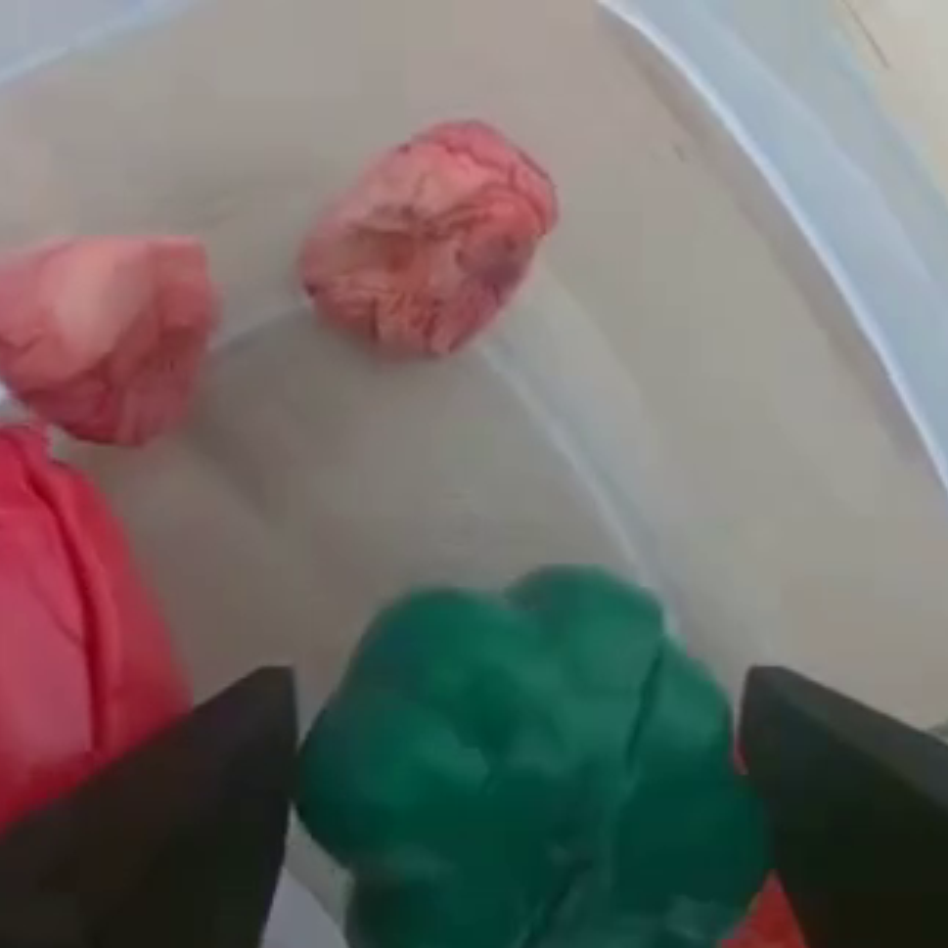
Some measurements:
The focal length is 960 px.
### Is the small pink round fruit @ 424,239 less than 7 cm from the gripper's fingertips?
yes

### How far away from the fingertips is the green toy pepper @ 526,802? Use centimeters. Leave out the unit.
1.3

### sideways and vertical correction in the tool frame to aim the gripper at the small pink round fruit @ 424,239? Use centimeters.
1.2 to the left, 4.9 up

